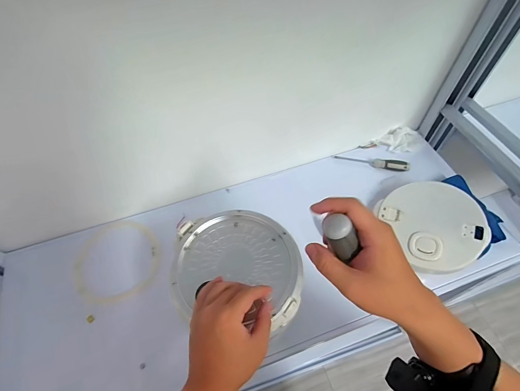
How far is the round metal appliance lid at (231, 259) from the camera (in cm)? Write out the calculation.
Opposite edges: (171, 271), (303, 271)
Physical size parallel to the image plane ≈ 20.2 cm
Size in pixels = 303 - 171 = 132 px
Focal length ≈ 300 px
Depth = focal length * physical size / size in pixels = 300 * 20.2 / 132 = 45.9 cm
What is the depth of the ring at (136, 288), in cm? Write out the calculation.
Opposite edges: (73, 262), (160, 262)
Physical size parallel to the image plane ≈ 19.0 cm
Size in pixels = 160 - 73 = 87 px
Depth = focal length * physical size / size in pixels = 300 * 19.0 / 87 = 65.5 cm
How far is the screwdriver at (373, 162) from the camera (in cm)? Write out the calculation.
Opposite edges: (334, 157), (410, 167)
Physical size parallel to the image plane ≈ 20.0 cm
Size in pixels = sqrt((410 - 334)^2 + (167 - 157)^2) = 77 px
Depth = focal length * physical size / size in pixels = 300 * 20.0 / 77 = 77.9 cm
